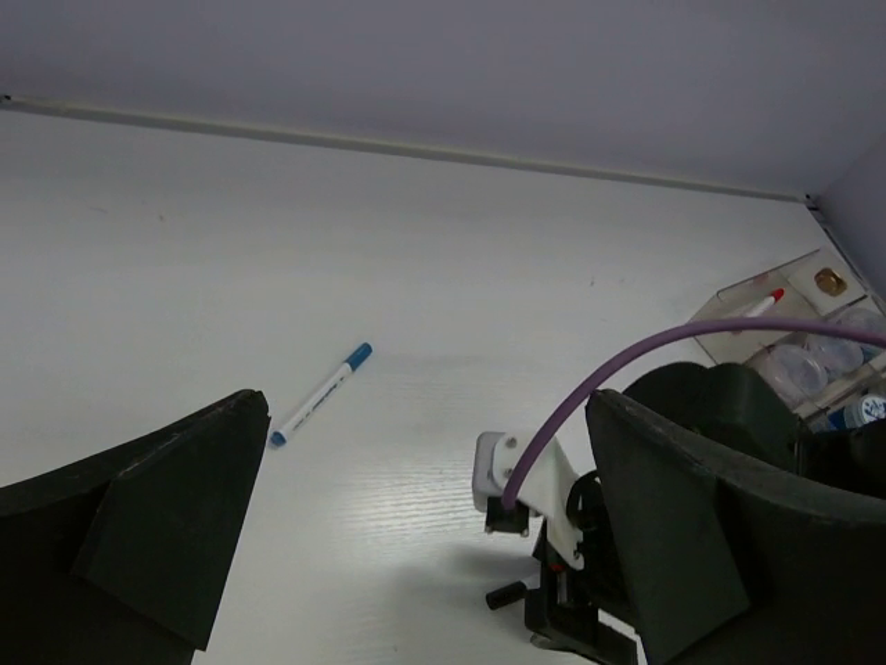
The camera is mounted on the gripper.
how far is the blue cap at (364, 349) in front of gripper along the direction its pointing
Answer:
21.9 centimeters ahead.
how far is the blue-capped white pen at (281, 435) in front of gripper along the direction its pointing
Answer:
12.9 centimeters ahead.
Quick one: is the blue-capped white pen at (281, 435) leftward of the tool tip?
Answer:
yes
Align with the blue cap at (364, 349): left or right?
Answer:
From what I can see, left.
